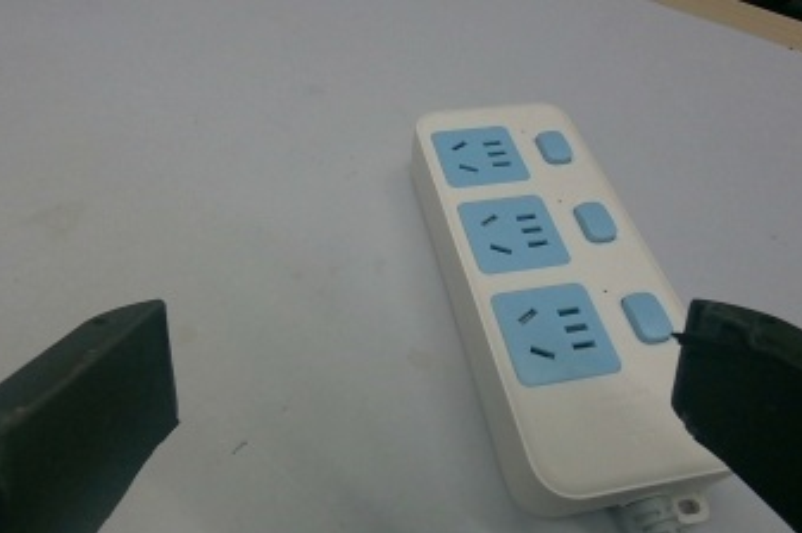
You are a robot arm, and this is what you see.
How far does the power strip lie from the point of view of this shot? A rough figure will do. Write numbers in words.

Seventeen centimetres

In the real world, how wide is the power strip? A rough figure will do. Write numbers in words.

Seven centimetres

